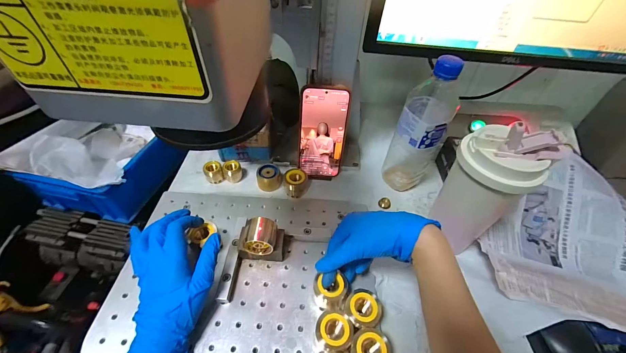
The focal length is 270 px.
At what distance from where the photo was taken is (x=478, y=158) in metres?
0.287

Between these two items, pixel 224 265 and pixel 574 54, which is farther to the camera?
pixel 574 54

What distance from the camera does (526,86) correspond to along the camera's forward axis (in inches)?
28.60

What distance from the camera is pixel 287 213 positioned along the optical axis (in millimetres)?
435

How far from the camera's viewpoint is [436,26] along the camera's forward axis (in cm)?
38.7

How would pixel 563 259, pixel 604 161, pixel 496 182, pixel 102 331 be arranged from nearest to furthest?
pixel 496 182, pixel 102 331, pixel 563 259, pixel 604 161

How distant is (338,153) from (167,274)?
30.4cm

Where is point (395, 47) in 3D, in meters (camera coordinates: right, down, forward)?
(0.122, -0.190, 0.398)

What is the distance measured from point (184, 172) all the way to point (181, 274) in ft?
0.789

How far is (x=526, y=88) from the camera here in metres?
0.727

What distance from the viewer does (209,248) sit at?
0.324m

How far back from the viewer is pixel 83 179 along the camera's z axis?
574 mm

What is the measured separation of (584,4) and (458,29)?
5.94 inches

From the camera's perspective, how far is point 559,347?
1.005ft

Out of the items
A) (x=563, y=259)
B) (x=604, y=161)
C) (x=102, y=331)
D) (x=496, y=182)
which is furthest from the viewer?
(x=604, y=161)

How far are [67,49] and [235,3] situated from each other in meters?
0.068

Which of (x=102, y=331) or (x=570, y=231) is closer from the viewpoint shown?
(x=102, y=331)

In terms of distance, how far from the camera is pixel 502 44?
38.5 cm

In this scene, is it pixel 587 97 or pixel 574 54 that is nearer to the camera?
pixel 574 54

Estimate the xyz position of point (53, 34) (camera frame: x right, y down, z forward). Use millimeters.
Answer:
(-98, -53, 101)

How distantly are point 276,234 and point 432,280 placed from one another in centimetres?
19.5

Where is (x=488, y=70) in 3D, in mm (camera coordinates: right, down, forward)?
(473, -286, 725)

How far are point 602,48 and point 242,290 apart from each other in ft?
2.000
